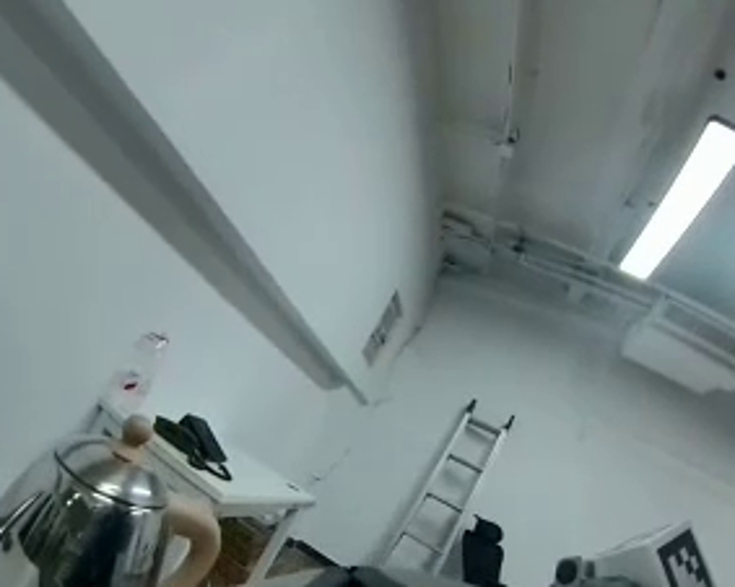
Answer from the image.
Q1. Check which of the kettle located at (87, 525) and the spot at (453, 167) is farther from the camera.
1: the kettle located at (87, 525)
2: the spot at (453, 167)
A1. 2

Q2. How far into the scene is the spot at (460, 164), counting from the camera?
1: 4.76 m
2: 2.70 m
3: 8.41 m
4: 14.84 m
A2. 2

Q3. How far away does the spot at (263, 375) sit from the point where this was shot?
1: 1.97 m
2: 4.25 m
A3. 1

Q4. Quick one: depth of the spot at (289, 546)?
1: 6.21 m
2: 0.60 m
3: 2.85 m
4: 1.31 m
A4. 3

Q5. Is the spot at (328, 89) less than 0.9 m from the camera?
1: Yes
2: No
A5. 2

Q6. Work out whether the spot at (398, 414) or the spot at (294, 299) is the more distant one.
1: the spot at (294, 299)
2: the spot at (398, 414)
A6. 2

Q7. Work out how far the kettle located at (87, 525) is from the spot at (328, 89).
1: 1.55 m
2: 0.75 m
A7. 1

